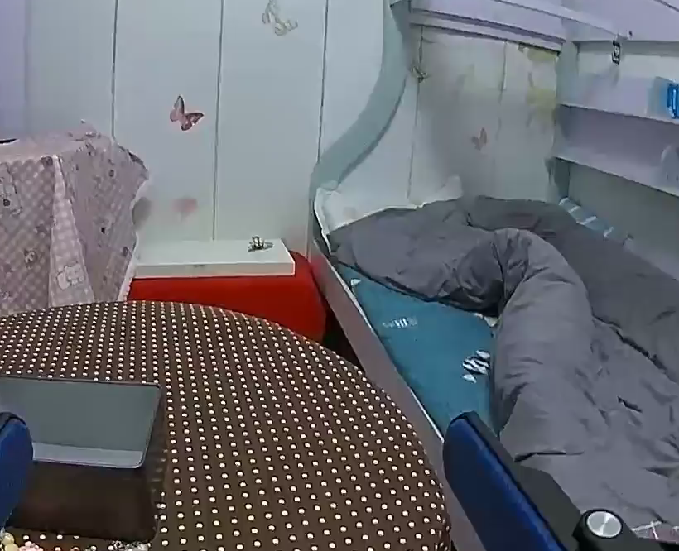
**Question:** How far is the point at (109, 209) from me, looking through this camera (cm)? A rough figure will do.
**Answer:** 146 centimetres

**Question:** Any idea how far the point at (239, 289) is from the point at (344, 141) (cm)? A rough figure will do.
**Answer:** 72 centimetres

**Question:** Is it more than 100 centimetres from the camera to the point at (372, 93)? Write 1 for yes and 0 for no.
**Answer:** 1

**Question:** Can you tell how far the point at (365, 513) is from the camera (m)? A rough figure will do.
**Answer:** 0.34 metres

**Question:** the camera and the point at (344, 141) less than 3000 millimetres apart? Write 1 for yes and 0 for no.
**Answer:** 1

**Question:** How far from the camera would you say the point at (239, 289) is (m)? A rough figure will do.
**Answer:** 1.67 metres

